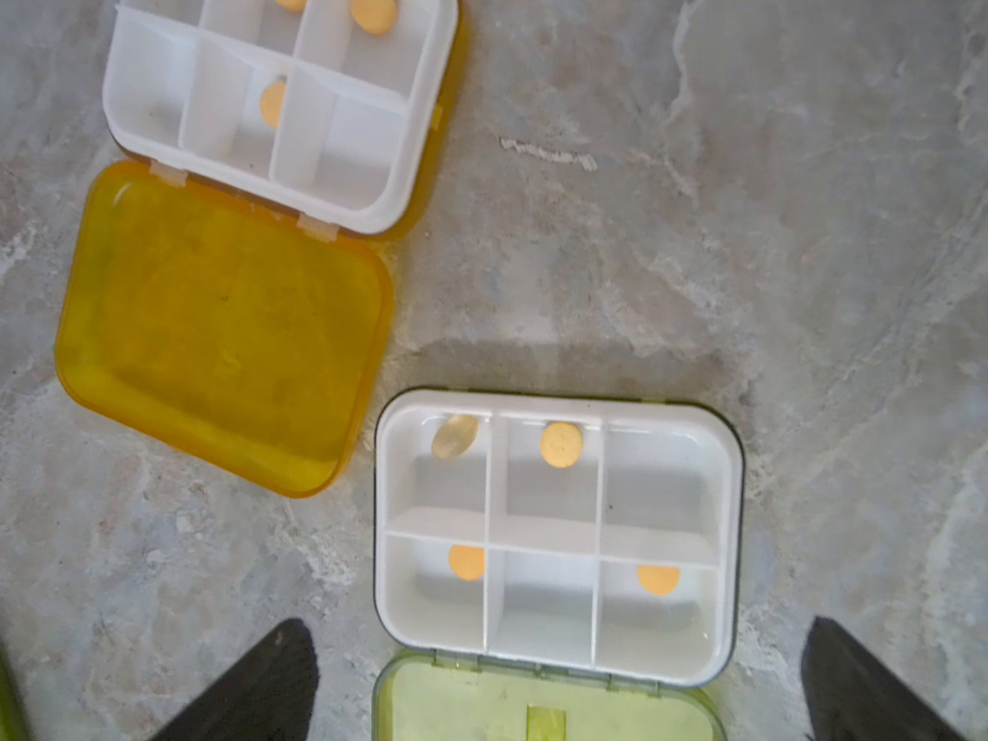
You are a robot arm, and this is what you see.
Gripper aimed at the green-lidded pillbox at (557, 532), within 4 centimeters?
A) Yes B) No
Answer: A) Yes
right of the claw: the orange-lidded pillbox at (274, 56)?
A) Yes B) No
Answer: B) No
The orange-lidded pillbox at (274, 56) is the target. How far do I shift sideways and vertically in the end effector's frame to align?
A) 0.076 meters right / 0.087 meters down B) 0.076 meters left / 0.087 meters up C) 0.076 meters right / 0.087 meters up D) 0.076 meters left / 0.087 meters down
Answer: B) 0.076 meters left / 0.087 meters up
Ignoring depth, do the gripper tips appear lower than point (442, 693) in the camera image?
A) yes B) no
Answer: B) no
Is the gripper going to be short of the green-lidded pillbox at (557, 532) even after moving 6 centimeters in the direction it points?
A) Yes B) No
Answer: B) No
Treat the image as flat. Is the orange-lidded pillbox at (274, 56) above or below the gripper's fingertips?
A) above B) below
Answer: A) above
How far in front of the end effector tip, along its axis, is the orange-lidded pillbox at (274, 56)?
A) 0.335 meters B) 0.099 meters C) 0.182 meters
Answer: B) 0.099 meters
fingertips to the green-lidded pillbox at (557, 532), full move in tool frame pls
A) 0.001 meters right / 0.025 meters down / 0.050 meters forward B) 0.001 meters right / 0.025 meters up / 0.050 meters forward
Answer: A) 0.001 meters right / 0.025 meters down / 0.050 meters forward
